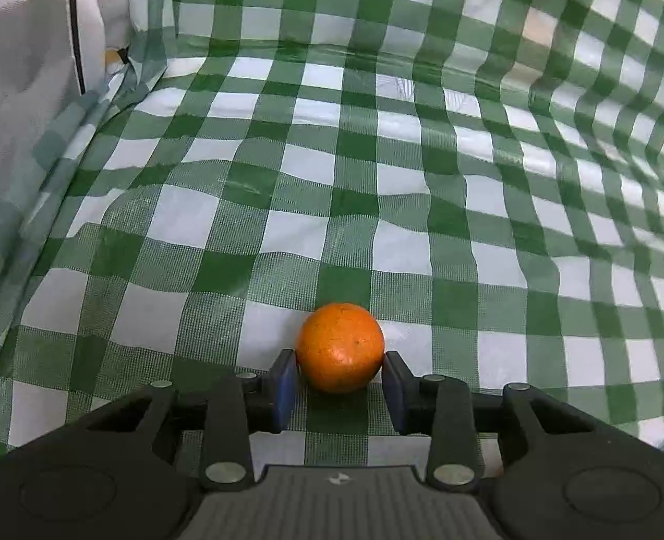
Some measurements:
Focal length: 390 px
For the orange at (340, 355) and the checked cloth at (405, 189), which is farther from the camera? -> the checked cloth
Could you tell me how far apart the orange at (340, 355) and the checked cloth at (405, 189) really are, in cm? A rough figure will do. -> 14 cm
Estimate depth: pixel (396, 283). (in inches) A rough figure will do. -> 8 in
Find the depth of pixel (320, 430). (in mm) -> 161 mm
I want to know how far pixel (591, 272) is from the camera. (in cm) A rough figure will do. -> 23 cm
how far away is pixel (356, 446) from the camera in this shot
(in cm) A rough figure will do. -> 16 cm
